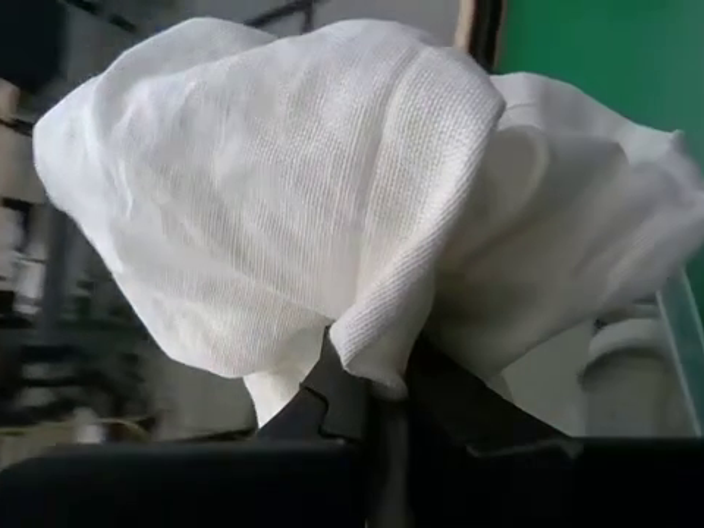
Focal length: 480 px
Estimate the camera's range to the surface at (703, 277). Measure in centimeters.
32.2 centimeters.
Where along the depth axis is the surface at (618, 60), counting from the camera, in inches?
14.7 inches.
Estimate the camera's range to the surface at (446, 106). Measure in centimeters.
8.1 centimeters.
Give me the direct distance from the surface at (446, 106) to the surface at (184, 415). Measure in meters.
2.876 meters.
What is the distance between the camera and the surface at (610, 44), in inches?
14.9 inches.
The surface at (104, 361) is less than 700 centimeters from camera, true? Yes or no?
Yes.
